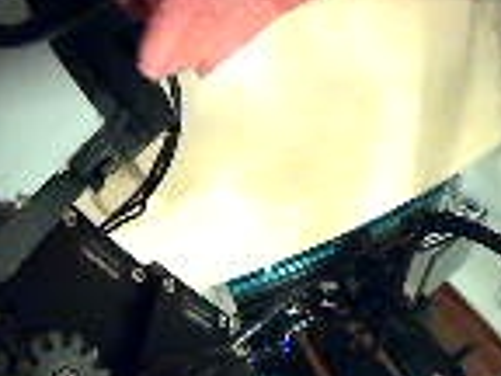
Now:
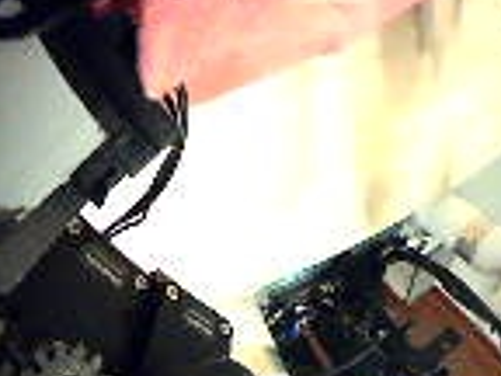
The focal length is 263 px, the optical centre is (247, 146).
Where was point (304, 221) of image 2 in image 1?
[284, 143]
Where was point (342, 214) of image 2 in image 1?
[366, 141]
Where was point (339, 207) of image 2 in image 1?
[359, 121]
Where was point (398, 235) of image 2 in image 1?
[433, 207]
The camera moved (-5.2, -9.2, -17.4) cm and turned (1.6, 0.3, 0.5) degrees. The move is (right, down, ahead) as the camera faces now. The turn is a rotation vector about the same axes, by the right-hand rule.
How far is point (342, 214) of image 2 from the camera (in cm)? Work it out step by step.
Match in image 1: (366, 141)
Lens distortion: too large to triangulate
Estimated depth ≈ 34.0 cm
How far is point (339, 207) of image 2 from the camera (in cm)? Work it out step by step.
Match in image 1: (359, 121)
Lens distortion: too large to triangulate
Estimated depth ≈ 33.1 cm
